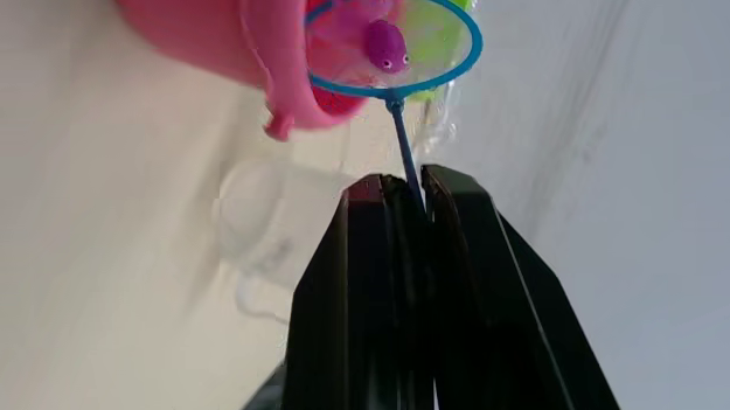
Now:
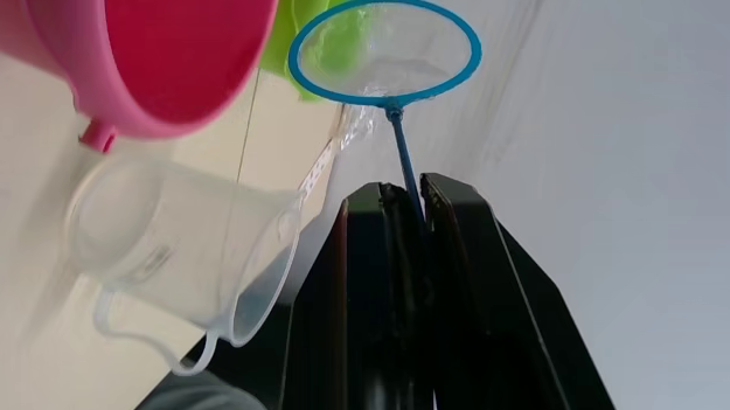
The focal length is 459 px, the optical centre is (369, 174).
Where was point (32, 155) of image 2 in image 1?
[190, 154]
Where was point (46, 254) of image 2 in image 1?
[194, 242]
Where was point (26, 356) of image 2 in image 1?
[177, 333]
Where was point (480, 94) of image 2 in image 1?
[566, 92]
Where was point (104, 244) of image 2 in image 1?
[241, 235]
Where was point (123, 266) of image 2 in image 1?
[258, 254]
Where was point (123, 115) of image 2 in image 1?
[302, 106]
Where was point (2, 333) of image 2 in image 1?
[163, 310]
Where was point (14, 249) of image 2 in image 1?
[174, 237]
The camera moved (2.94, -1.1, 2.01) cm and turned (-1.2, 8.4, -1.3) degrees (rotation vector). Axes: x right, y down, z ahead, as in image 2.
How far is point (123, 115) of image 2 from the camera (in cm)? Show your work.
In image 1: (302, 106)
Lens distortion: small
Without the rotation = (302, 106) rotated by (1.2, -8.4, 1.3) degrees = (233, 91)
Parallax in x = 233 - 123 = 110 px
Pixels from centre = 233 - 369 = -136 px
Depth = (focal length * move right - pixels from centre * move ahead) / parallax = (459 * 2.94 - (-136) * 2.01) / 110 = (1349.46 - (-273.36)) / 110 = 1622.82 / 110 = 14.8 cm
